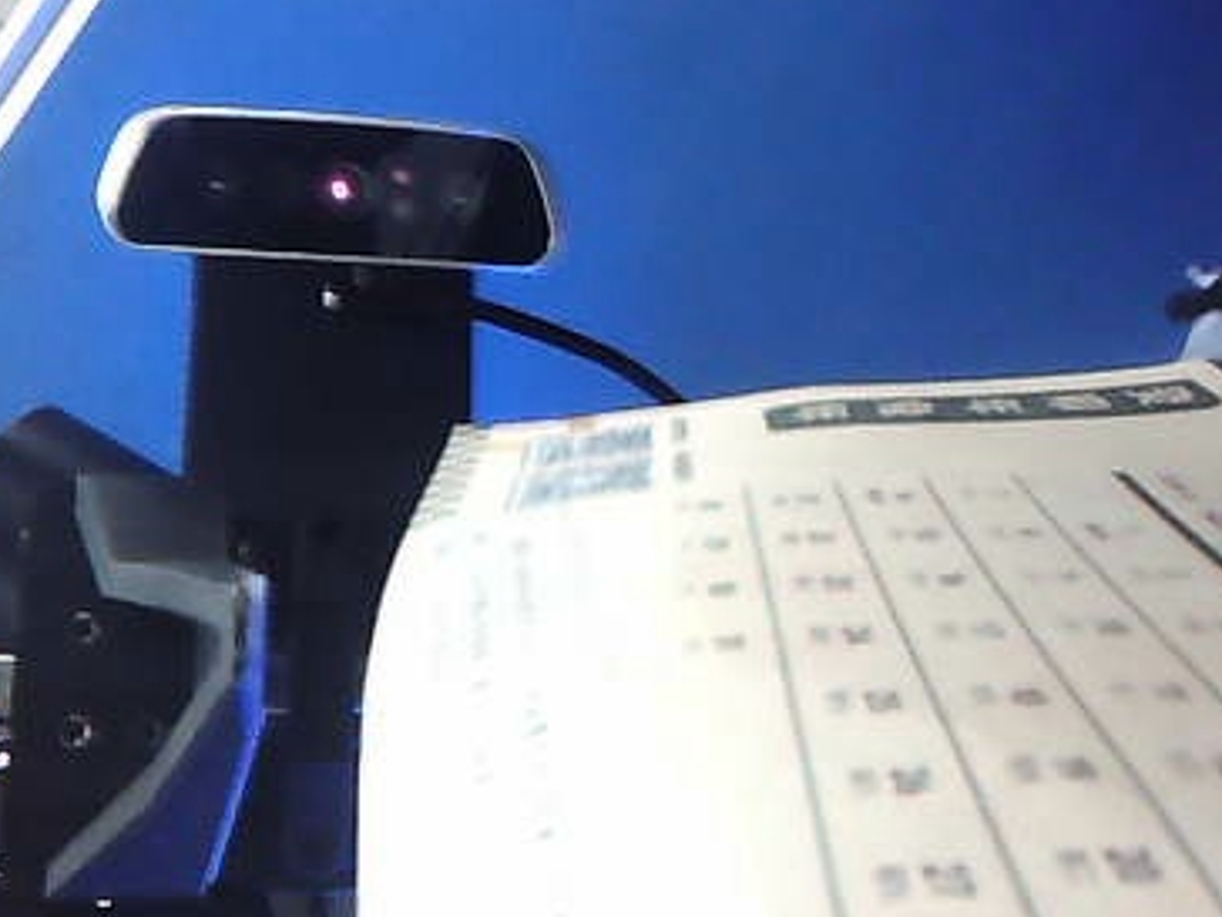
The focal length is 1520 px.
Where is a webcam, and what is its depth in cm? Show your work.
Location: (209, 179)
Endpoints: (102, 175), (548, 199)
Apparent size = sqrt((548 - 102)^2 + (199 - 175)^2) = 447 px
Real size: about 7.3 cm
Depth = focal length * real size / apparent size = 1520 * 7.3 / 447 = 24.8 cm
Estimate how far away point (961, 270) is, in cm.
57.9
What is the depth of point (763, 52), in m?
0.568
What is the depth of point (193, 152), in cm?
25.1
